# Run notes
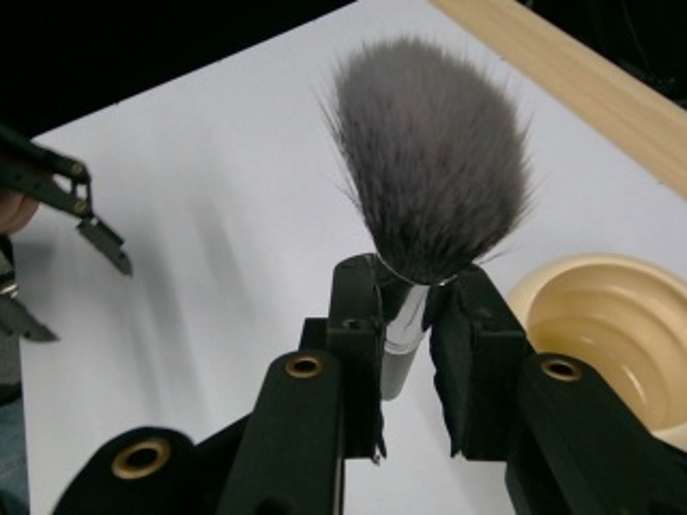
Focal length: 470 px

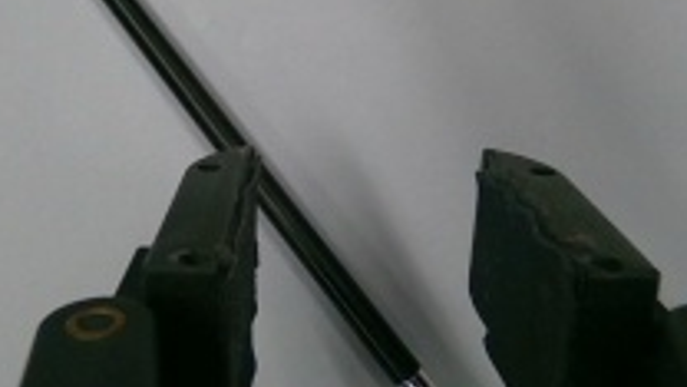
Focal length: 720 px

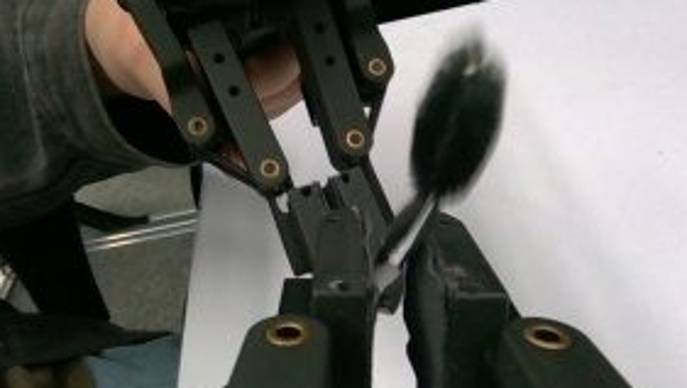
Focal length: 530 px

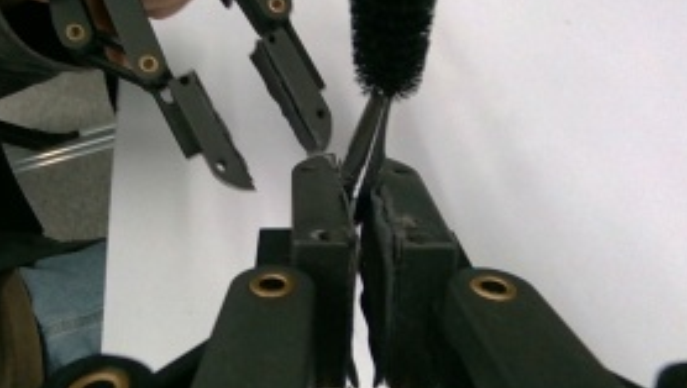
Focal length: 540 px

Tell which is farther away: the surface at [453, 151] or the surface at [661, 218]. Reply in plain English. The surface at [453, 151], by depth.
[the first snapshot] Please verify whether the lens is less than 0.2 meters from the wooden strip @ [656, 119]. no
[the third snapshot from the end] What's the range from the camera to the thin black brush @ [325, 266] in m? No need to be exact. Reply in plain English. 0.13 meters, roughly.
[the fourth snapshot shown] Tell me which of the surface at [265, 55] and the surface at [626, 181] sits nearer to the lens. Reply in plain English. The surface at [265, 55] is nearer the lens.
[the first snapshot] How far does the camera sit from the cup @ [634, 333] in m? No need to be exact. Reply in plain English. It's 0.24 meters away.
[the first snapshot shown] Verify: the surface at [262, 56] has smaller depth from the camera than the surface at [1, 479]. no
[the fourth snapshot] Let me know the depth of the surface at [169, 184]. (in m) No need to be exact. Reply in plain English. 0.31 meters, roughly.
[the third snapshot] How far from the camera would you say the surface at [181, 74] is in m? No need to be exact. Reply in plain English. Somewhere near 0.15 meters.
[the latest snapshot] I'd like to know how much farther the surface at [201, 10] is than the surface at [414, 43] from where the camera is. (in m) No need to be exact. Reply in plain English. 0.32 meters.
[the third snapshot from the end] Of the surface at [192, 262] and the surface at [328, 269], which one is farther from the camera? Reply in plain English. Farther: the surface at [328, 269]
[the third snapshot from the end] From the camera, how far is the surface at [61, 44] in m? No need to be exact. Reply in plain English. 0.14 meters.
